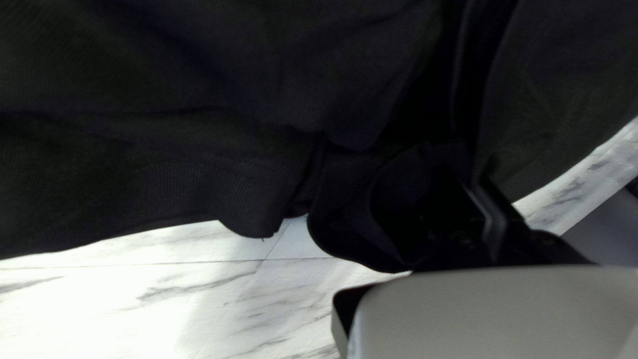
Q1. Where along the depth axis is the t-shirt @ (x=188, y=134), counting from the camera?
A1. 11.9cm

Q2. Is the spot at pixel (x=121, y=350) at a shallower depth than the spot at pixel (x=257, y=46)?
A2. no

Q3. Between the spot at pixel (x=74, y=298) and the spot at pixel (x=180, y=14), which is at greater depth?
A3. the spot at pixel (x=74, y=298)

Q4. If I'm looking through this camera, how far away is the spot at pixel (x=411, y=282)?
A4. 7.5cm

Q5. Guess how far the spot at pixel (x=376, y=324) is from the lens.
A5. 6.8cm

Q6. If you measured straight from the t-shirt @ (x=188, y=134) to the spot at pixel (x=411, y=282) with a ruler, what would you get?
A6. 8.3cm

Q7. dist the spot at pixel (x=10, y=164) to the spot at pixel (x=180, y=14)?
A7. 6.0cm

